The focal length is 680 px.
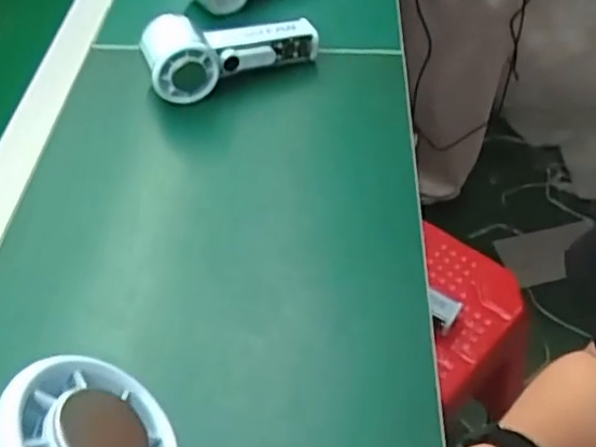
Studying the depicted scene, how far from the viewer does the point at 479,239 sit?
1.491 m

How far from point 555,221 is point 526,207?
6.9 cm

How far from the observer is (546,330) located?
1.350 metres

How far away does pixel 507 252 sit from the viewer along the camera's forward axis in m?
1.468

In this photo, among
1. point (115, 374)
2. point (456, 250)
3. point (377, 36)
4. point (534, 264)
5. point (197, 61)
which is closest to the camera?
point (115, 374)

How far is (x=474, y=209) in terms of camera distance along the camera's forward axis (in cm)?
150.7

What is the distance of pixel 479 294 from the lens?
31.84 inches

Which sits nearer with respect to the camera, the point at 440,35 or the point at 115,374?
the point at 115,374

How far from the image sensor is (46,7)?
1153 millimetres

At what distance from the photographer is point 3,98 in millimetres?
1283

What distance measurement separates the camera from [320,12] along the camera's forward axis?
914 millimetres

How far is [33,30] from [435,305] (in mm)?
874

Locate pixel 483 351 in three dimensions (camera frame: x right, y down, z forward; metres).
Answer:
(0.202, 0.138, 0.756)

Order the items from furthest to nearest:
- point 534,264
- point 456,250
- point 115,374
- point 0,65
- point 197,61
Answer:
point 534,264 → point 0,65 → point 456,250 → point 197,61 → point 115,374

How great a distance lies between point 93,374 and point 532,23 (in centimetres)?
112.3

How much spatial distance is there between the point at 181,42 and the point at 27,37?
0.763 metres

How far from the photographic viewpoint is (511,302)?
812mm

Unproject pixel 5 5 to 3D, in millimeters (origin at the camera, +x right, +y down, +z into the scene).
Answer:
(-506, -378, 1147)

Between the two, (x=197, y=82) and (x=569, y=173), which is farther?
(x=569, y=173)

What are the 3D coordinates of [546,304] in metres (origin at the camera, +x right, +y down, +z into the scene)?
(0.488, 0.157, 1.360)

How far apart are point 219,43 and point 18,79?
82.0 centimetres

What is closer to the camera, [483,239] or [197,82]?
[197,82]

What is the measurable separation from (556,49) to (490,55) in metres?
0.195
